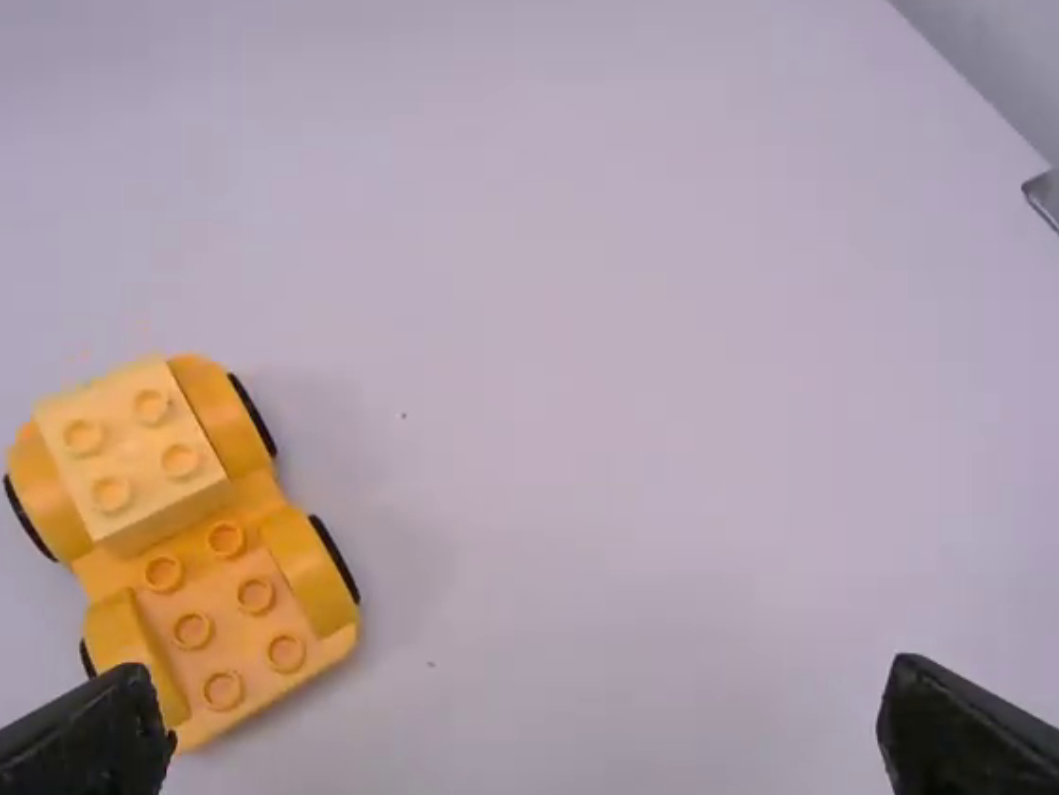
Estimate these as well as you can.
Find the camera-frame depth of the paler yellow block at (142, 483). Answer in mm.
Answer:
approximately 169 mm
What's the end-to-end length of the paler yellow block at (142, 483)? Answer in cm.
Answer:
approximately 8.7 cm
